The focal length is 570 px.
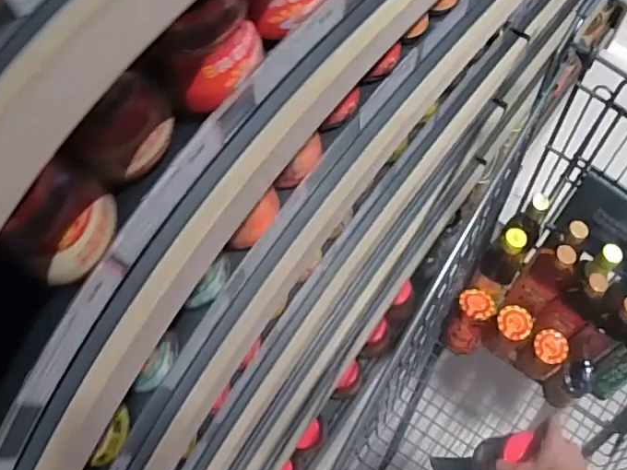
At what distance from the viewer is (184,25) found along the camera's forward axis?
0.966ft

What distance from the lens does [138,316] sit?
32.5cm

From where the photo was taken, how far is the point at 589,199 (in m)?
0.785

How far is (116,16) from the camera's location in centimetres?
18.5

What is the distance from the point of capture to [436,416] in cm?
91.4

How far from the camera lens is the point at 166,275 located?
0.330 metres

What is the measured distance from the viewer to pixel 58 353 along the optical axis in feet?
0.994

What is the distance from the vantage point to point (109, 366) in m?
0.318

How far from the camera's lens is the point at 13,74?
0.172 m
